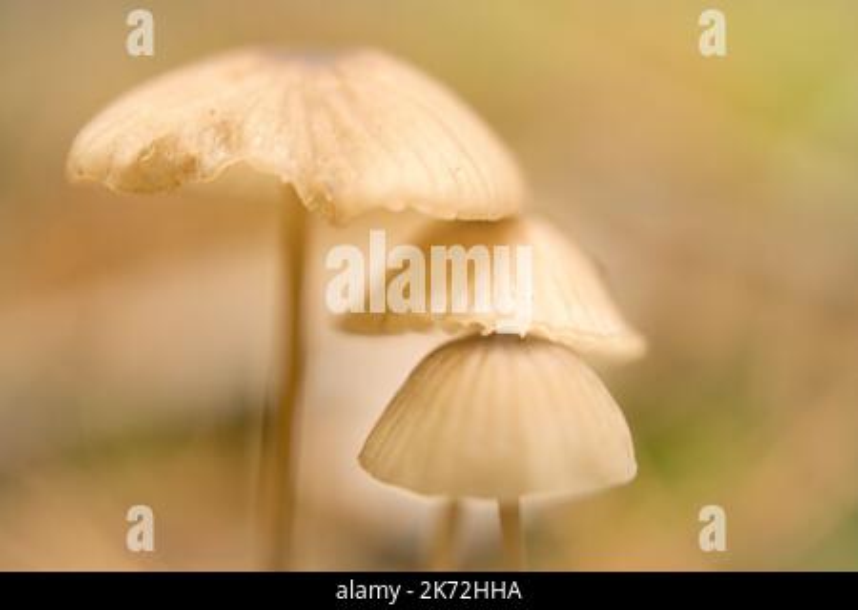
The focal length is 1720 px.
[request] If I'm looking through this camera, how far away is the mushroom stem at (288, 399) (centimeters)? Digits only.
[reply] 9.3
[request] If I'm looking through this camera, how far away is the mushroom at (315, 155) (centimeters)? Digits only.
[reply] 8.0
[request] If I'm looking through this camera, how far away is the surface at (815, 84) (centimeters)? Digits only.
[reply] 10.4
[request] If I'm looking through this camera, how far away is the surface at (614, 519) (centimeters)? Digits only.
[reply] 10.6
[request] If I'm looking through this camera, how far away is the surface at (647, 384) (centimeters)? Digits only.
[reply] 10.4
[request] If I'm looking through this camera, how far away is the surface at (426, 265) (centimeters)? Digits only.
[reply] 8.8
